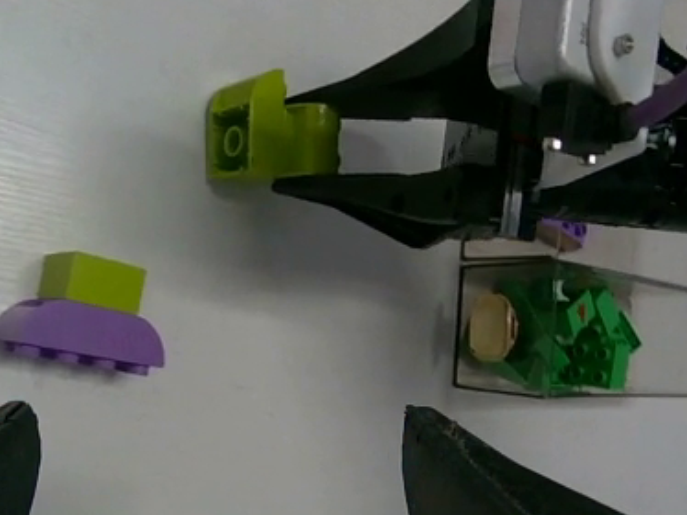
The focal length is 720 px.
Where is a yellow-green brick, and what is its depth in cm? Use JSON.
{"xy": [76, 276], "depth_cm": 27.6}
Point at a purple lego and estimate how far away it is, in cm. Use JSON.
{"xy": [63, 331], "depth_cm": 27.4}
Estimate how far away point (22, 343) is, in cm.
26.7
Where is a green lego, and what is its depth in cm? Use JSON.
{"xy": [263, 138], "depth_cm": 32.0}
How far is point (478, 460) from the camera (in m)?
0.109
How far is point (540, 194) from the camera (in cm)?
26.0
